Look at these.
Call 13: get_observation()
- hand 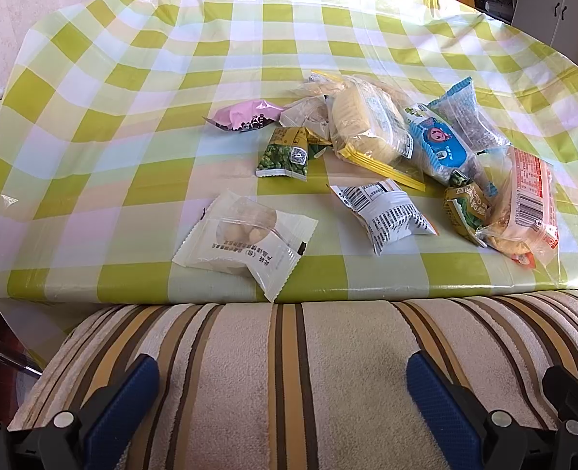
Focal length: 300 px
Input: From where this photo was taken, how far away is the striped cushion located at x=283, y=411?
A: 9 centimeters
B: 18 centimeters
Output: A
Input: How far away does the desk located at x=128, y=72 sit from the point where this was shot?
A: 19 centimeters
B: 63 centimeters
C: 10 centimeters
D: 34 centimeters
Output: D
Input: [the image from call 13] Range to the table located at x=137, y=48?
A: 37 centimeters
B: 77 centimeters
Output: A
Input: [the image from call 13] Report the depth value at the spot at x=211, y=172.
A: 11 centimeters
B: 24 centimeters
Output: B
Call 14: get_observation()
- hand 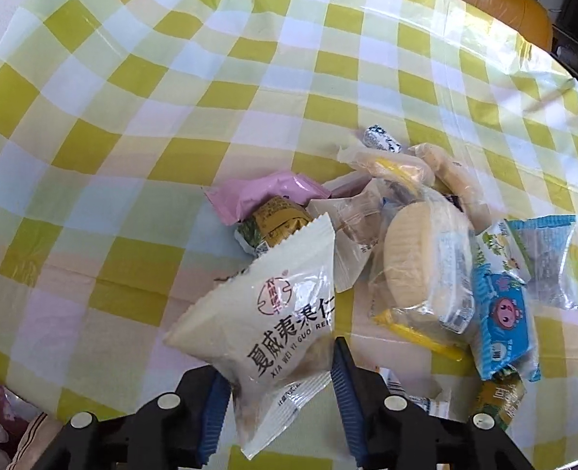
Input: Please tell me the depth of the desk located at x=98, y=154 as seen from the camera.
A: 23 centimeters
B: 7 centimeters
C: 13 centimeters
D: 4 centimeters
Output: A
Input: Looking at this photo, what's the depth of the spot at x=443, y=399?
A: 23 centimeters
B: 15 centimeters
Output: B
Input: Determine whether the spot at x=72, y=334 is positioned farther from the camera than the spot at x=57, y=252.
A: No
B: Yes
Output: A
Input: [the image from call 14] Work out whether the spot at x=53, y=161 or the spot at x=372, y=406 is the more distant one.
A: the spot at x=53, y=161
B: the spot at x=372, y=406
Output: A
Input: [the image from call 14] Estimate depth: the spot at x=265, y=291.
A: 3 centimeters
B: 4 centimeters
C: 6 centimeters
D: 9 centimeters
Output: D
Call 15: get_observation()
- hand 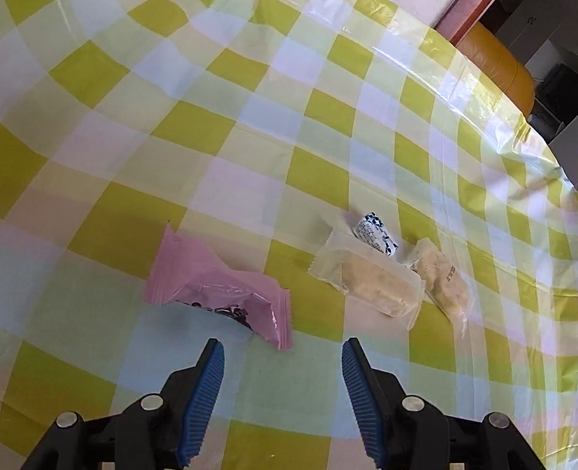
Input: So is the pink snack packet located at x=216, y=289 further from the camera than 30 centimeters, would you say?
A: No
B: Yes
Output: A
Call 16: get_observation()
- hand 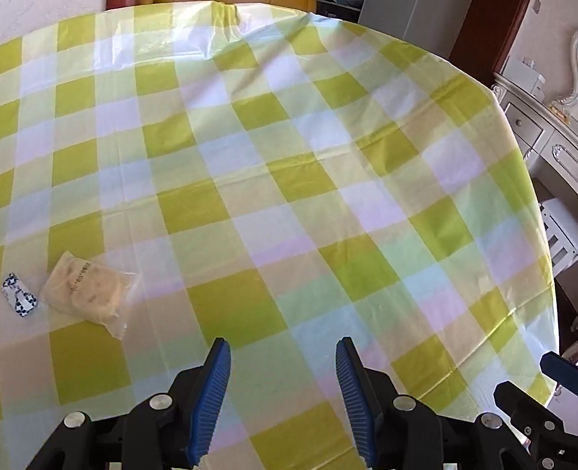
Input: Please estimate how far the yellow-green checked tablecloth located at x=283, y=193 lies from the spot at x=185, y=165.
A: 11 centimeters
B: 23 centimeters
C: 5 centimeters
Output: A
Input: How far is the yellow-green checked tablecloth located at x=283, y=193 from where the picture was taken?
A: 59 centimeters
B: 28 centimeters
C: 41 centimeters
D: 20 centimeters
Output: B
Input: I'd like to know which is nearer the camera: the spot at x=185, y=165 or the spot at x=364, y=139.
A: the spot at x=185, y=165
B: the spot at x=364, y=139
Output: A
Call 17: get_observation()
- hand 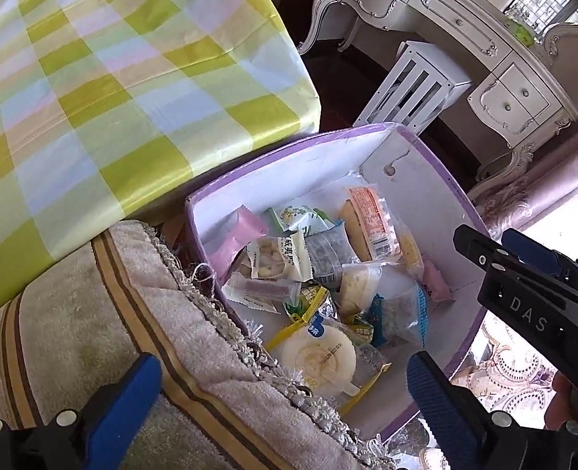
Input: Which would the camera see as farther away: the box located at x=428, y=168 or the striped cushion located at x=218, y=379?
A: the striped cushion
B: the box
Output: B
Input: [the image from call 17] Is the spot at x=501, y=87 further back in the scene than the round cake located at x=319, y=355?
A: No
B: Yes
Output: B
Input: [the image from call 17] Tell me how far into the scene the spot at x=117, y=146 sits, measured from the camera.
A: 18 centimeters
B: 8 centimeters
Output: A
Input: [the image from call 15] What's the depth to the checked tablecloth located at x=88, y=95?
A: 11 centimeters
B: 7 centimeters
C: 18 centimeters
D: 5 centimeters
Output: C
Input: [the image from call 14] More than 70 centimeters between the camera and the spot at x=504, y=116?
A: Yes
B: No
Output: B
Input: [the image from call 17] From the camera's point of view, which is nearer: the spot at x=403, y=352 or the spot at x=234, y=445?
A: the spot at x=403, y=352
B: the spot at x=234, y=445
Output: B
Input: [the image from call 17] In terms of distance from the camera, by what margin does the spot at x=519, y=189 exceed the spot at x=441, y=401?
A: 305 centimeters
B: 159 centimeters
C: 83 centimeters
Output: C
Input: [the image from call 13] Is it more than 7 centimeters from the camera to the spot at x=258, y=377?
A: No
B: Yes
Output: B
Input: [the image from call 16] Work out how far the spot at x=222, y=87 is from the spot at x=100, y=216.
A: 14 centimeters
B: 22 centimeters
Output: B
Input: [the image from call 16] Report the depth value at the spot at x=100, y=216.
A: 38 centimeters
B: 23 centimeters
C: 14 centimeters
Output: B
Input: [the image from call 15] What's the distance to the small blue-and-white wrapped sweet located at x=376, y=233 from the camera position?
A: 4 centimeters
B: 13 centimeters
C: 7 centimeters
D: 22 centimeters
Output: D
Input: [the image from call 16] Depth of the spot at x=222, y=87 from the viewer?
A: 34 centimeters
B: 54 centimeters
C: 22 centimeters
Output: A
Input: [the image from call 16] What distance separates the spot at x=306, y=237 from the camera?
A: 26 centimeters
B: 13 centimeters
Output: A
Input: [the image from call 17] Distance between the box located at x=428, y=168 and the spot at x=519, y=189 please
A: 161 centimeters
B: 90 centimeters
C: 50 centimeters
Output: B
